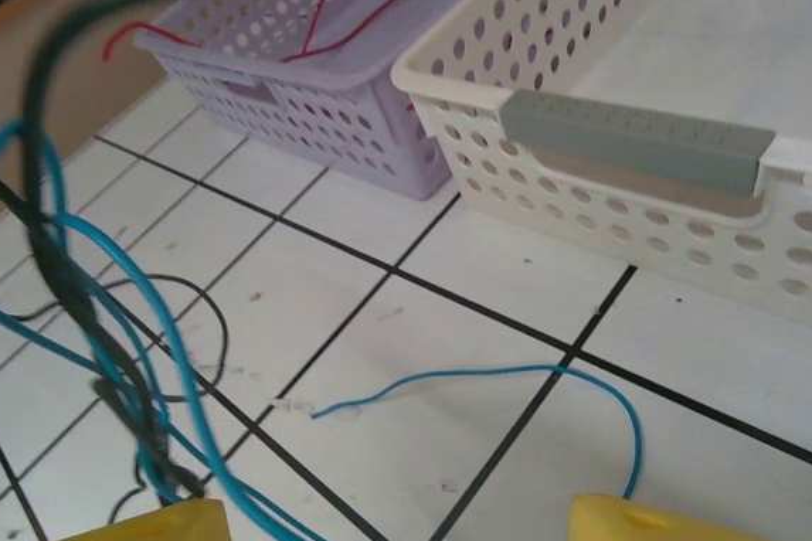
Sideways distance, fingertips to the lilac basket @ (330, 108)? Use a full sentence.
The lateral shift required before the jaws line up with the lilac basket @ (330, 108) is 30 millimeters left.
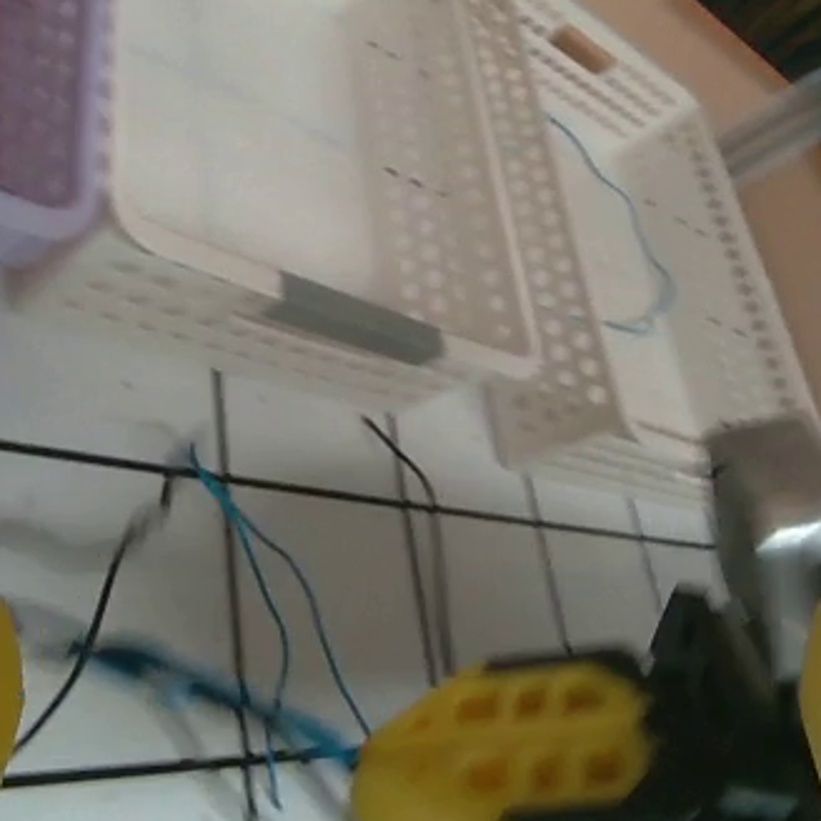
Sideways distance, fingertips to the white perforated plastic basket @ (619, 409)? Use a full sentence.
The lateral shift required before the jaws line up with the white perforated plastic basket @ (619, 409) is 101 millimeters right.
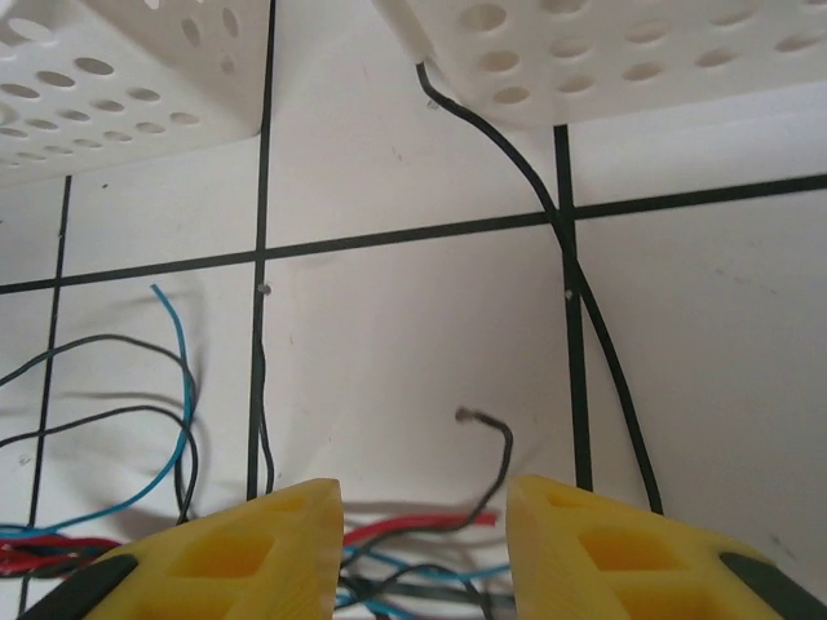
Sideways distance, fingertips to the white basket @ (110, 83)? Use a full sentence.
The lateral shift required before the jaws line up with the white basket @ (110, 83) is 86 millimeters left.
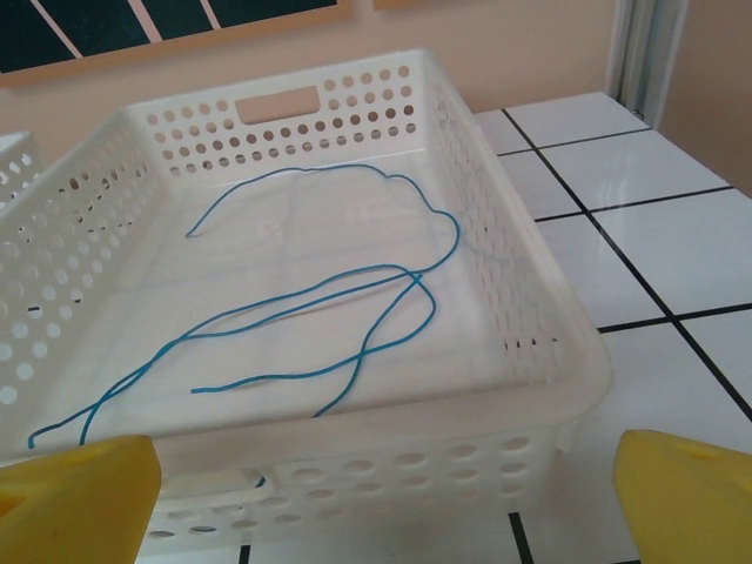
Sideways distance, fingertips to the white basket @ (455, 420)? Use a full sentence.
The lateral shift required before the jaws line up with the white basket @ (455, 420) is 17 millimeters right.
